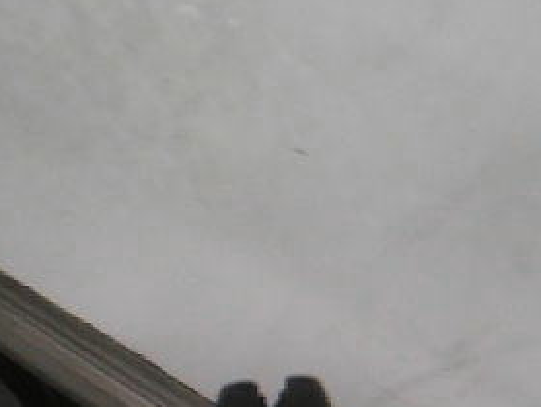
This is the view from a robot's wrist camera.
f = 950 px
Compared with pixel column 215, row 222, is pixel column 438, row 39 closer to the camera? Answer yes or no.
yes
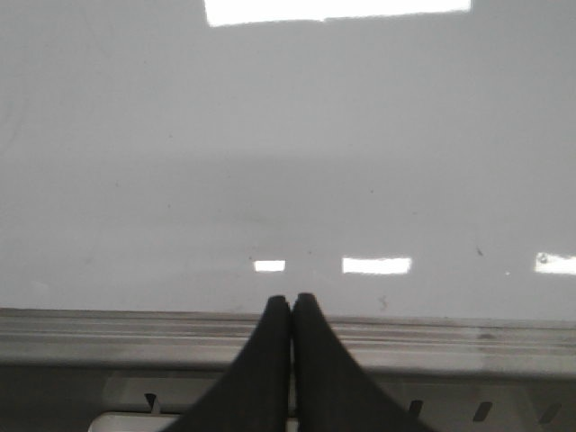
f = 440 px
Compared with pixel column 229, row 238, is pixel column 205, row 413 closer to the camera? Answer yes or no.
yes
